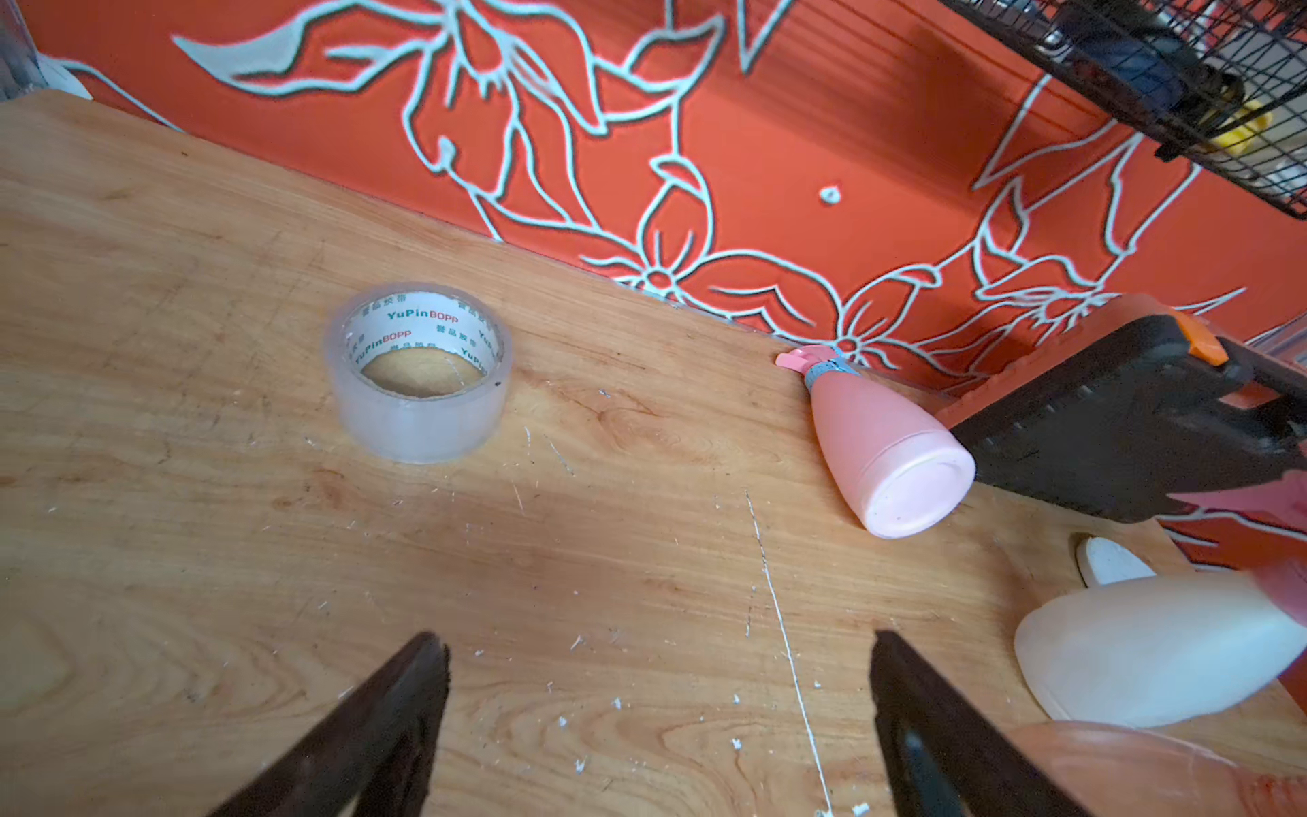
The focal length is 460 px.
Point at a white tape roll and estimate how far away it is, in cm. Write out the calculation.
Location: (401, 316)
Edge pixels: (417, 283), (417, 463)
Apparent size = 463 - 283 = 180 px
Physical size ≈ 10.1 cm
Distance = focal length · physical size / apparent size = 460 · 10.1 / 180 = 25.8 cm
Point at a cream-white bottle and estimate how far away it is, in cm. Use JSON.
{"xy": [1141, 653], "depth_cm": 27.0}
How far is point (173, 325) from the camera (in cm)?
25.3
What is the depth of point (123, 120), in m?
0.328
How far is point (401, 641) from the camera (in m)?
0.203
